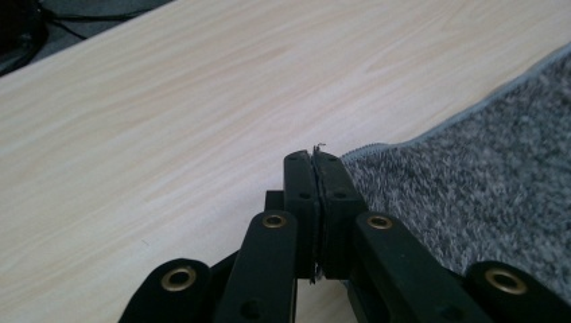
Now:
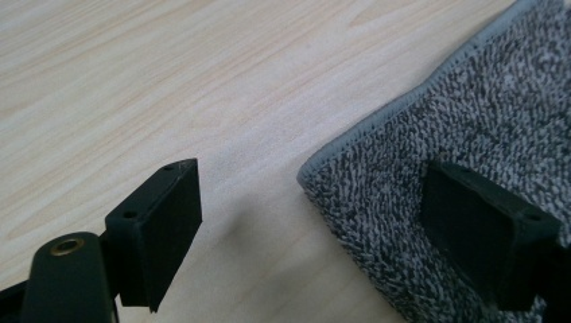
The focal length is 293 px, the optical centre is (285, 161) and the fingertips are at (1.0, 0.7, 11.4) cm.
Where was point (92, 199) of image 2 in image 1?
[204, 175]
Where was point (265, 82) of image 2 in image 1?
[316, 104]
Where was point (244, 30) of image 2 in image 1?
[299, 73]
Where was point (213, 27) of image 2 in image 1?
[278, 71]
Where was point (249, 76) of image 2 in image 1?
[305, 100]
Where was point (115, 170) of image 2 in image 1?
[219, 156]
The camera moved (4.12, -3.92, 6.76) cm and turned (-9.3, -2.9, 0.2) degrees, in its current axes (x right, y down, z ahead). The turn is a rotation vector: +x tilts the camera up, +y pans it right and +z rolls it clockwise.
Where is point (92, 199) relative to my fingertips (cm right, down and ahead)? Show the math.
Match in image 1: (204, 175)
Lens distortion: small
Without the rotation = (204, 175) rotated by (9.3, 2.9, -0.2) degrees = (219, 128)
Disparity in x = 219 − 92 = 127 px
Pixels from centre = 219 − 285 = -66 px
Depth = (focal length × move right − pixels from centre × move ahead) / disparity = (293 × 4.12 − (-66) × 6.76) / 127 = (1207.16 − (-446.16)) / 127 = 1653.32 / 127 = 13.0 cm
Right of the camera = (x − centre x) × depth / focal length = (92 − 285) × 13.0 / 293 = -8.6 cm
Down from the camera = (y − centre y) × depth / focal length = (199 − 161) × 13.0 / 293 = 1.7 cm
From the fingertips = (right, down, depth) − fingertips = (-8.6, 1.7, 13.0) − (1.0, 0.7, 11.4) = (-9.6, 1.0, 1.6) cm
Between the fingers? no
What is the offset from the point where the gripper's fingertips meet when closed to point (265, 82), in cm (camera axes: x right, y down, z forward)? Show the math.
Match in image 1: (316, 104)
Lens distortion: small
Without the rotation = (316, 104) rotated by (9.3, 2.9, -0.2) degrees = (333, 52)
Disparity in x = 333 − 265 = 68 px
Pixels from centre = 333 − 285 = 48 px
Depth = (focal length × move right − pixels from centre × move ahead) / disparity = (293 × 4.12 − 48 × 6.76) / 68 = (1207.16 − 324.48) / 68 = 882.68 / 68 = 13.0 cm
Right of the camera = (x − centre x) × depth / focal length = (265 − 285) × 13.0 / 293 = -0.9 cm
Down from the camera = (y − centre y) × depth / focal length = (82 − 161) × 13.0 / 293 = -3.5 cm
From the fingertips = (right, down, depth) − fingertips = (-0.9, -3.5, 13.0) − (1.0, 0.7, 11.4) = (-1.9, -4.2, 1.6) cm
Between the fingers? no
